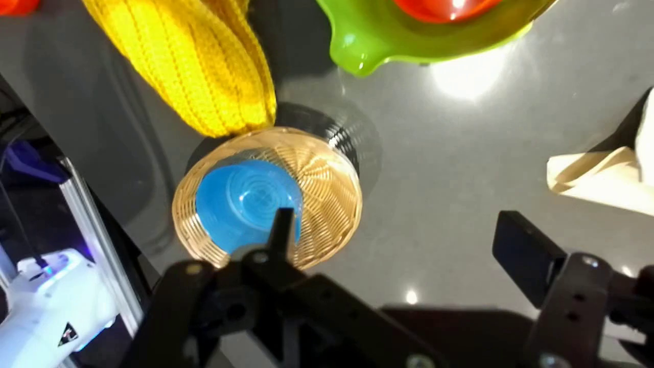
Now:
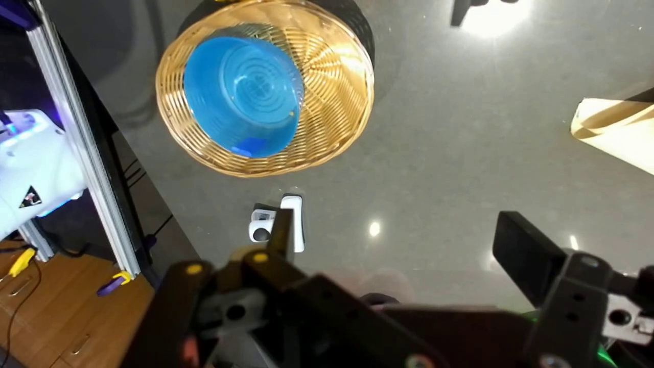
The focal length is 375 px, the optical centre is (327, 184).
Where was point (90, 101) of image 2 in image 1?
[116, 233]
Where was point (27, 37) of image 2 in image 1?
[60, 189]
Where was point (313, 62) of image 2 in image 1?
[305, 169]
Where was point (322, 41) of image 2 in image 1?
[309, 151]
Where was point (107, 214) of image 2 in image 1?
hidden
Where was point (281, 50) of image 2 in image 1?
[275, 165]
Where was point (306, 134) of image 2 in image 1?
[311, 231]
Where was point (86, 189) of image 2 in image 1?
[118, 315]
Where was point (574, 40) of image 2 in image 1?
[523, 113]
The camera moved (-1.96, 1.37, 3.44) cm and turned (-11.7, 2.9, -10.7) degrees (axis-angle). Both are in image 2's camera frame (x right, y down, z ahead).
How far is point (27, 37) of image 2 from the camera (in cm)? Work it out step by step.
Same point in image 1: (60, 189)
Lens distortion: small
Corrected for the turn = (60, 189) rotated by (11.7, -2.9, 10.7) degrees = (32, 55)
Shift in y = 55 − 37 = 18 px
Pixels from centre = 55 − 184 = -129 px
Depth = (focal length × move down − pixels from centre × move ahead) ÷ shift = (375 × 1.37 − (-129) × 3.44) ÷ 18 = (513.75 − (-443.76)) ÷ 18 = 957.51 ÷ 18 = 53.2 cm
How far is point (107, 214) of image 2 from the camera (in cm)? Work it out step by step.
Same point in image 1: hidden, so can't triangulate
Depth ≈ 72.1 cm
